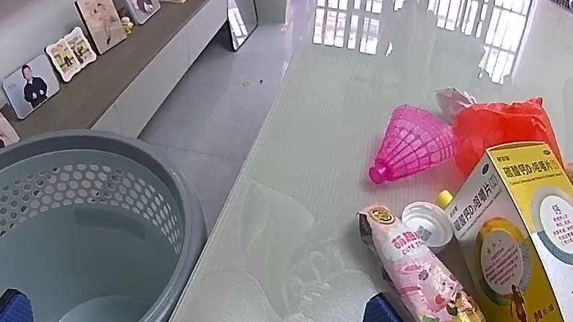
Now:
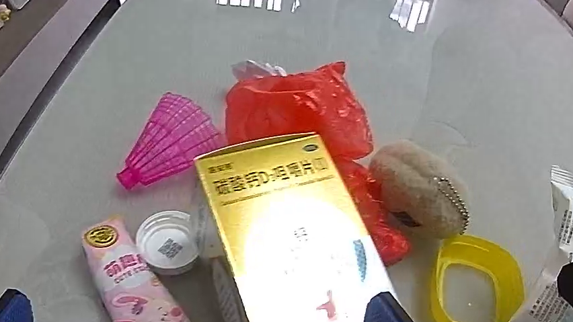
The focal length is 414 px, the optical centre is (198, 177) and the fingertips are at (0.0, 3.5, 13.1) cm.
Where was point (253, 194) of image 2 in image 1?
[526, 179]
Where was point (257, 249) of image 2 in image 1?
[537, 218]
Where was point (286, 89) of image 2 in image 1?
[515, 112]
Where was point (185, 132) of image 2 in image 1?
[431, 137]
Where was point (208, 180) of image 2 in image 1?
[499, 166]
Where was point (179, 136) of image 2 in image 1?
[427, 141]
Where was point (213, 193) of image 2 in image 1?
[505, 176]
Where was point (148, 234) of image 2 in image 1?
[407, 219]
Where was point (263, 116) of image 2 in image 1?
[498, 130]
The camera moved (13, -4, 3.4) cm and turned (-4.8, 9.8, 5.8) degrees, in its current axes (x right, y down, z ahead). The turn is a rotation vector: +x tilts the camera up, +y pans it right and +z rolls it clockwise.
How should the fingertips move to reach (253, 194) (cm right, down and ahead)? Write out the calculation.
In image 1: (526, 179)
Lens distortion: too large to triangulate
Estimated depth ≈ 17.7 cm
Right of the camera = (x − centre x) × depth / focal length = (253 − 198) × 17.7 / 414 = 2.4 cm
Down from the camera = (y − centre y) × depth / focal length = (194 − 177) × 17.7 / 414 = 0.7 cm
From the fingertips = (right, down, depth) − fingertips = (2.4, 0.7, 17.7) − (0.0, 3.5, 13.1) = (2.4, -2.8, 4.6) cm
Between the fingers? no
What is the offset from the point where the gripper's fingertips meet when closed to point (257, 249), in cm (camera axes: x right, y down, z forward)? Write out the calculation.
In image 1: (537, 218)
Lens distortion: too large to triangulate
Estimated depth ≈ 16.4 cm
Right of the camera = (x − centre x) × depth / focal length = (257 − 198) × 16.4 / 414 = 2.3 cm
Down from the camera = (y − centre y) × depth / focal length = (249 − 177) × 16.4 / 414 = 2.9 cm
From the fingertips = (right, down, depth) − fingertips = (2.3, 2.9, 16.4) − (0.0, 3.5, 13.1) = (2.3, -0.6, 3.3) cm
Between the fingers? no
